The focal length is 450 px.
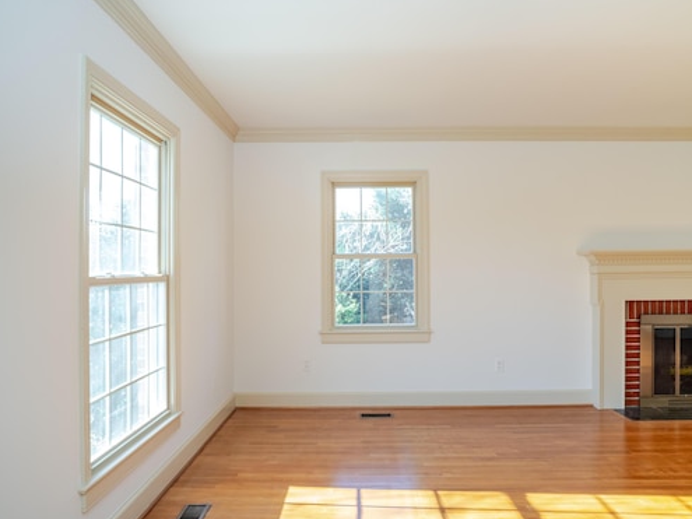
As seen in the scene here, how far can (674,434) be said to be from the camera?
11.8ft

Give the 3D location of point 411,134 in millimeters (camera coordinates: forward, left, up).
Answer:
(4395, -644, 1212)

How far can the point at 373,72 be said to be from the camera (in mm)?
3107

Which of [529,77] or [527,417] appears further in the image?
[527,417]

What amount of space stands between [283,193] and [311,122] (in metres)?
0.74

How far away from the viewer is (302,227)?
4.47 metres

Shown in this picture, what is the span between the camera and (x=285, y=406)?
14.6ft

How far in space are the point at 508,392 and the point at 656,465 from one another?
4.80 ft

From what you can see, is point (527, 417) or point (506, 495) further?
point (527, 417)

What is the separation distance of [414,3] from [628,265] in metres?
3.33

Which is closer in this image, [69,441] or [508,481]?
[69,441]

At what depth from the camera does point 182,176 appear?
125 inches

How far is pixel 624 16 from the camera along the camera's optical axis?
2393mm

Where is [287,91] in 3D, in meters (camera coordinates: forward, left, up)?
(3.49, 0.45, 1.28)

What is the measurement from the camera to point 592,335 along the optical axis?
4.36 m

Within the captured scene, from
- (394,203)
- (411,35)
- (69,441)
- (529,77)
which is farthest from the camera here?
(394,203)

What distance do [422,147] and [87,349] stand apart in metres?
3.41

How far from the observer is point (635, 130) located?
429cm

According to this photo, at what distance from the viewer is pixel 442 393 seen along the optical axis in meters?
4.40

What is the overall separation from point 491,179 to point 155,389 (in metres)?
3.44

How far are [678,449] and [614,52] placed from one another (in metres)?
2.87

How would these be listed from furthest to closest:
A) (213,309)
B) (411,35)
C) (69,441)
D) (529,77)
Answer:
1. (213,309)
2. (529,77)
3. (411,35)
4. (69,441)

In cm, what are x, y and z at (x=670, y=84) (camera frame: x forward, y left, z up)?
(328, -240, 129)
